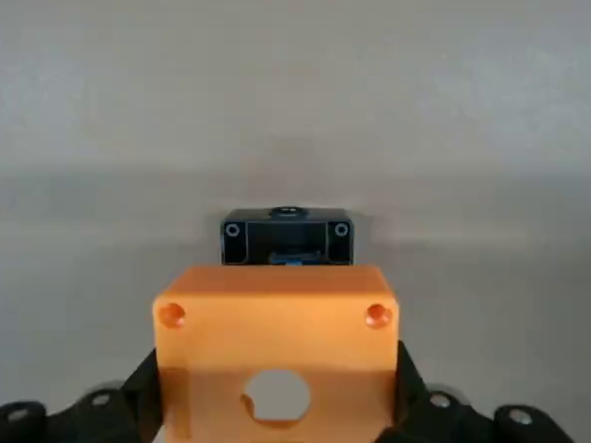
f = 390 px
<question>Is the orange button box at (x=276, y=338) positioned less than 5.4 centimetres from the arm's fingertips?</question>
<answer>Yes</answer>
